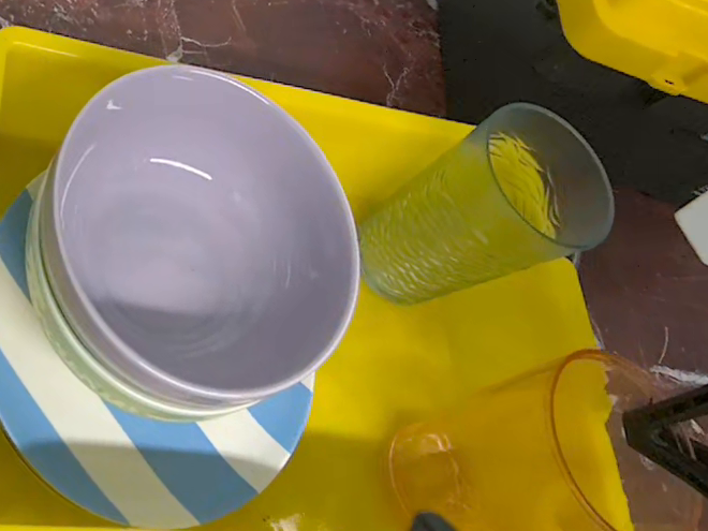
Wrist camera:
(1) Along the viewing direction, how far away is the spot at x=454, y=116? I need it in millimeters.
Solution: Roughly 657 millimeters
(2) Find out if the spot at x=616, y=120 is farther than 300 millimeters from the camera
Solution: Yes
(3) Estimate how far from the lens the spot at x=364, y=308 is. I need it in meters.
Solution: Roughly 0.546 meters
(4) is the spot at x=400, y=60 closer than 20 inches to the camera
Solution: No
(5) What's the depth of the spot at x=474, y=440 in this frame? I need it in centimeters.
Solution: Roughly 51.5 centimeters
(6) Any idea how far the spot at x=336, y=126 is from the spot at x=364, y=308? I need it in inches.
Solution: Roughly 5.3 inches
